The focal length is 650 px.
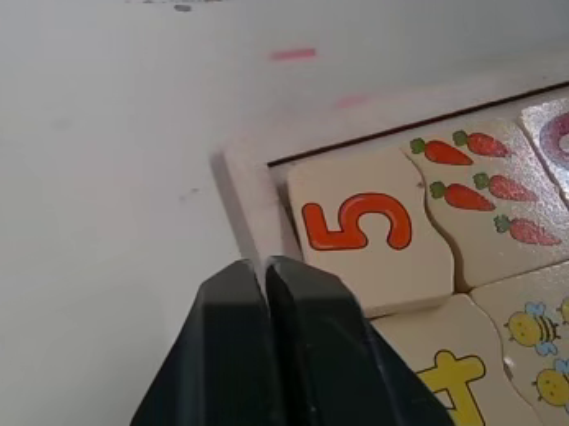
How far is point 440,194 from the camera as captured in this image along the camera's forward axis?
0.144 m

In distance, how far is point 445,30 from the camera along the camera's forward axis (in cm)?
16.7

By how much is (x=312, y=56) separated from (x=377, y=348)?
101mm

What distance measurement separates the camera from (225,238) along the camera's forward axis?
136 mm

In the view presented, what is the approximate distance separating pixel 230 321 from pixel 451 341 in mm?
66

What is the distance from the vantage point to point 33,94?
0.147 m

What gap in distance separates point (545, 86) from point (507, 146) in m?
0.022

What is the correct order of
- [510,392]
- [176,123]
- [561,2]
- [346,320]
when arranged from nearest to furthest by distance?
[346,320] → [510,392] → [176,123] → [561,2]

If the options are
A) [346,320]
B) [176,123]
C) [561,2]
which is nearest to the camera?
[346,320]

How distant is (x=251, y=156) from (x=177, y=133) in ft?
0.059

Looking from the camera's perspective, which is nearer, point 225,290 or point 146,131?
point 225,290

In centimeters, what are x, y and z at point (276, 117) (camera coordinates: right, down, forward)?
(-0.2, -2.2, 15.2)

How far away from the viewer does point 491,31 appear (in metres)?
0.168

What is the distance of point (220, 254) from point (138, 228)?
19 millimetres

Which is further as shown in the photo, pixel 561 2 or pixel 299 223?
pixel 561 2

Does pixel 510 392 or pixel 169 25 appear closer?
pixel 510 392

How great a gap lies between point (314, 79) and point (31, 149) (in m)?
0.069

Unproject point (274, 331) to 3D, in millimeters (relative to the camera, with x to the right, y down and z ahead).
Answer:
(-1, 15, 81)

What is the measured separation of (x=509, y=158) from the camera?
150mm

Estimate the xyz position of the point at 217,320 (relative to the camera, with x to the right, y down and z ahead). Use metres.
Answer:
(-0.008, 0.013, 0.078)

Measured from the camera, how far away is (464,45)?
6.53 inches

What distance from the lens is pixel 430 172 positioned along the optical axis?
0.146m

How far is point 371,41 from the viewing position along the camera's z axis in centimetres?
16.4
